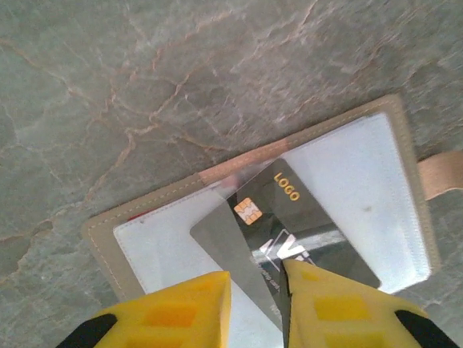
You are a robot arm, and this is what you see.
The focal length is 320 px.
Q1. Which way should the camera pan to push the card holder at x=363, y=182 further from the centre of the view, right or left?
a) right b) left
A1. b

Q2. Does the right side of the frame lie nearer to the card holder at x=363, y=182 than the left side does?
a) no b) yes
A2. b

Q3. Is a small rightward camera yaw a good way to centre the dark grey credit card at x=303, y=228?
a) yes b) no
A3. a

